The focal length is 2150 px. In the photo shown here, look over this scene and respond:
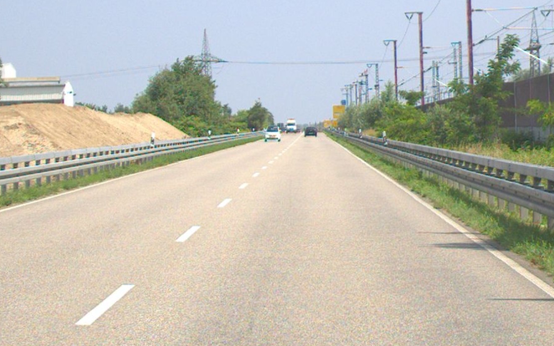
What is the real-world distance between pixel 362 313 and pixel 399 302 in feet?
3.42

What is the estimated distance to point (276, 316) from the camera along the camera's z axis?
16.6m

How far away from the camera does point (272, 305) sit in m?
17.6

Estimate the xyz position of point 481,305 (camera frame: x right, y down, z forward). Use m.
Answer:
(1.68, 1.08, 17.57)

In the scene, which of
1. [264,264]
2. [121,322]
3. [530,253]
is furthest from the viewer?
[530,253]

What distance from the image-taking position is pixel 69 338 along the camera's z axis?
15.0 meters

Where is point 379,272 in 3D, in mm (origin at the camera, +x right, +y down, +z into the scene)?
(1018, 987, 21381)

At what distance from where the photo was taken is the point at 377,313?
16.9m

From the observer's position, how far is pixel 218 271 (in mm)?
21434

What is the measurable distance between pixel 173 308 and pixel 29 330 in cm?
207

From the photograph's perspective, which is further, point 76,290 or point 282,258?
point 282,258

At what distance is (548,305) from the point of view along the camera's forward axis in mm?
17670

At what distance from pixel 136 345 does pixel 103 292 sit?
4426mm

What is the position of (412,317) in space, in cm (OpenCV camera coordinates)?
(104, 111, 1656)

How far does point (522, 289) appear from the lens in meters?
19.1

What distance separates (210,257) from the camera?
23627mm

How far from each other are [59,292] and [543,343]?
5.67m

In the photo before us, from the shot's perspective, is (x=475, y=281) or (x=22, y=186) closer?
(x=475, y=281)

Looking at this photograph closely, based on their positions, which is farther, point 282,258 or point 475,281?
point 282,258

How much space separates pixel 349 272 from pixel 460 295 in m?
2.75

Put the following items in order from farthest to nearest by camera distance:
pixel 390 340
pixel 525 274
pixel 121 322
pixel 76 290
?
pixel 525 274
pixel 76 290
pixel 121 322
pixel 390 340

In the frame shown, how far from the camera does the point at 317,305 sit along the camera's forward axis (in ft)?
57.5

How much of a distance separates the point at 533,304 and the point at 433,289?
5.06ft
